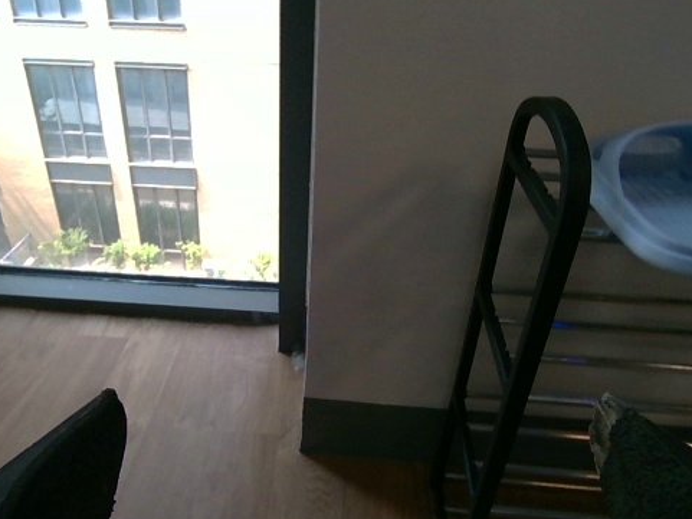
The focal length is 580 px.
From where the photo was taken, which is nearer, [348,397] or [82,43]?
[348,397]

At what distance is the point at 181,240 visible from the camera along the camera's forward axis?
3.245ft

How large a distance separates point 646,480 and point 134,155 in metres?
0.937

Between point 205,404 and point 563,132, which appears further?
point 205,404

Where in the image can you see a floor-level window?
[87,95]

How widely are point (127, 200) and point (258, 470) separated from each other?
0.514 m

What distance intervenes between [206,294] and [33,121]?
40.3cm

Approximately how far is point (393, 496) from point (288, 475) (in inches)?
5.26

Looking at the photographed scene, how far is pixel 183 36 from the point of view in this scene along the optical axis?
0.809 metres

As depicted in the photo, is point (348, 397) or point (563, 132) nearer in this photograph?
point (563, 132)

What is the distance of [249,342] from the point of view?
95.0cm

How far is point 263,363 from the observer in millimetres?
906

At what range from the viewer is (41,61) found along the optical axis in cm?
84.8

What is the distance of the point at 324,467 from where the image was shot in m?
0.725

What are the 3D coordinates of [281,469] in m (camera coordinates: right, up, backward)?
(-0.084, -0.271, -0.722)

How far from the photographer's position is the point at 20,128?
2.978 ft

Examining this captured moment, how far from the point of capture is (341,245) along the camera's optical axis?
1.909ft

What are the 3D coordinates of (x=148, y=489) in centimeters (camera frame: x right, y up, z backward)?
(-24.6, -28.8, -68.4)
